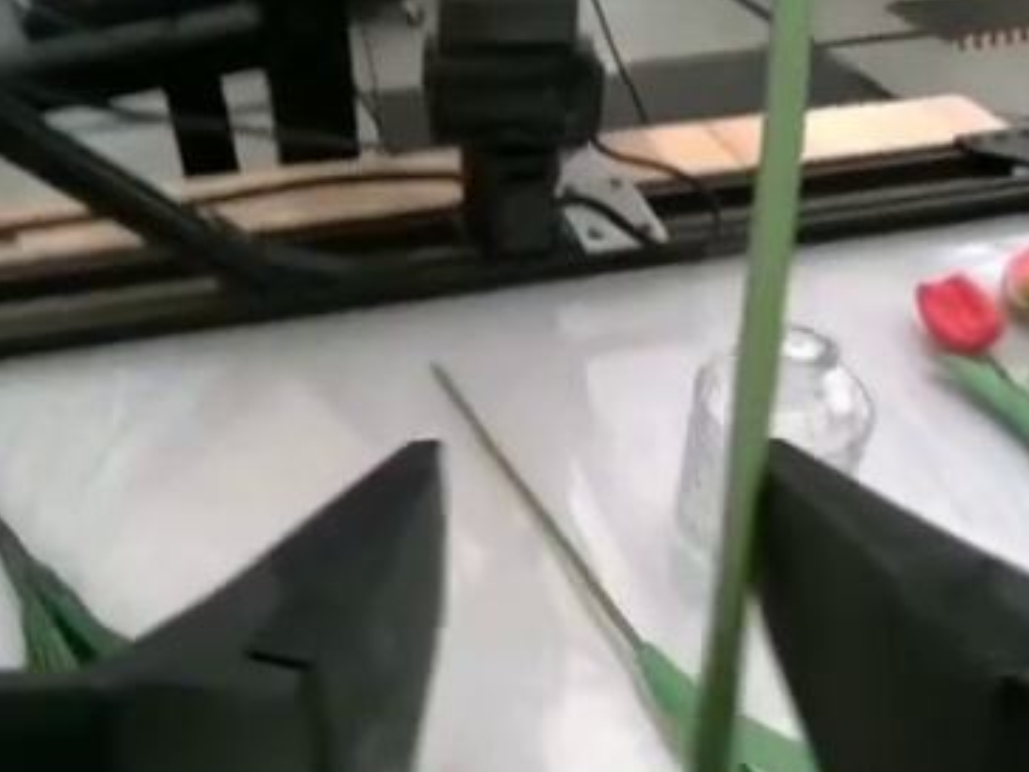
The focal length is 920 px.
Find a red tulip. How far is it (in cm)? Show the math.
Location: (965, 323)
Edge pixels: (927, 284), (989, 346)
Span in pixels = √((989 - 927)² + (346 - 284)²) = 88 px
Actual span ≈ 4.4 cm
Depth = focal length × actual span / span in pixels = 920 × 4.4 / 88 = 46.0 cm
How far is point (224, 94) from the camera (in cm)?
75.9
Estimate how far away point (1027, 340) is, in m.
0.467
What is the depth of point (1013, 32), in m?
3.133
